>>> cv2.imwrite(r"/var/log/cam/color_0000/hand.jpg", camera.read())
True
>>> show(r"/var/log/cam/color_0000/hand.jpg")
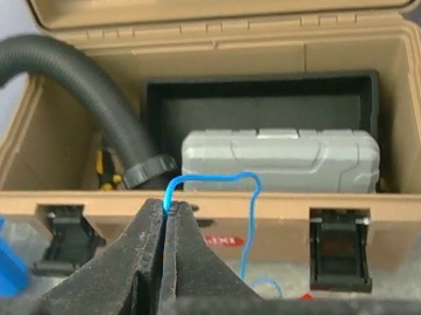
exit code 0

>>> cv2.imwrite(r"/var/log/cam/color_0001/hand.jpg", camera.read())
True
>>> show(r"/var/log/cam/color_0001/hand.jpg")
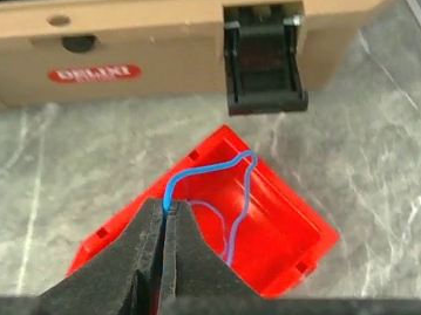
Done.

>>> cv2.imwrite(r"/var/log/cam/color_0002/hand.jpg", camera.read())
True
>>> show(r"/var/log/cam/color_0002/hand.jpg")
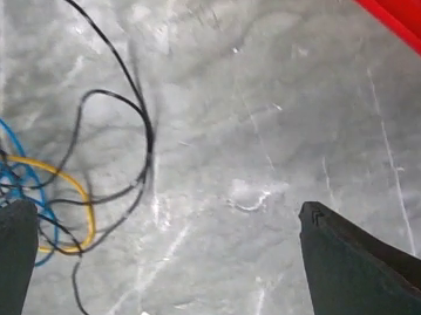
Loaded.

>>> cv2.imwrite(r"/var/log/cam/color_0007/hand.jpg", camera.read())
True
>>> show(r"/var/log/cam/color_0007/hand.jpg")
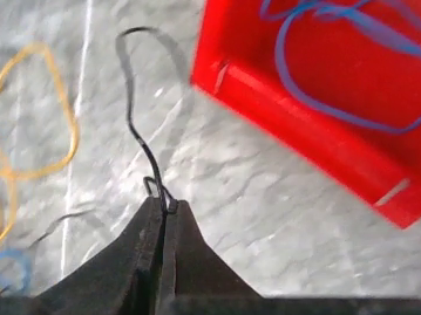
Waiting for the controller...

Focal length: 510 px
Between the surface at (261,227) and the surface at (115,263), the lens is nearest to the surface at (115,263).
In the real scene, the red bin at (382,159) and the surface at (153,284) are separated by 155 mm, point to point.
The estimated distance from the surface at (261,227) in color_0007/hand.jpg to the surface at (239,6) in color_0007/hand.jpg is 118 mm.
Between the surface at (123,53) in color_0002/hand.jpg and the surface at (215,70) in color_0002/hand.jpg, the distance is 37 mm.
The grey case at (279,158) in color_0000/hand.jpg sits 514 mm from the camera.
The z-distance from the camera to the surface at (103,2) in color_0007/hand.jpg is 290 mm.
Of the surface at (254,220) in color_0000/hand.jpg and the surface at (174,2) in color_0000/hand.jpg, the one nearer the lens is the surface at (254,220) in color_0000/hand.jpg.
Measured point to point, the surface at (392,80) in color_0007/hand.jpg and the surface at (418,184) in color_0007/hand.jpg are 67 mm apart.
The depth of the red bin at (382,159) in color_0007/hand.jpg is 215 mm.
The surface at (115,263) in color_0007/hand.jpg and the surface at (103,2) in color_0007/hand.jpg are 229 mm apart.
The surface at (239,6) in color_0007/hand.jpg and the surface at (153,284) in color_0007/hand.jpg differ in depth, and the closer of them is the surface at (153,284) in color_0007/hand.jpg.
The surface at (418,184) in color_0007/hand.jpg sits 206 mm from the camera.
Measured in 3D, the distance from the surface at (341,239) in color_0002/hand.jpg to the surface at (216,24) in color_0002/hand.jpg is 101 mm.
